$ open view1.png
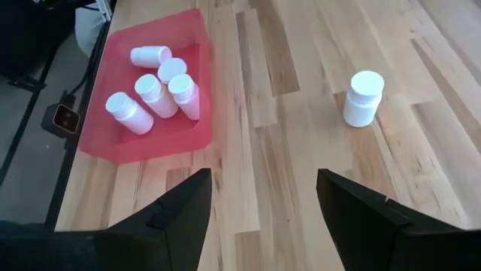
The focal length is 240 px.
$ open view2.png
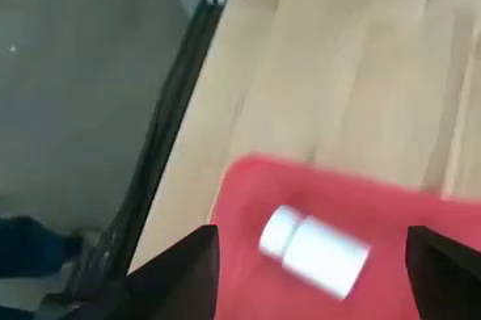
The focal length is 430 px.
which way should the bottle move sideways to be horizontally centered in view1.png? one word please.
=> Right.
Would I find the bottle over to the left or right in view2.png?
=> Right.
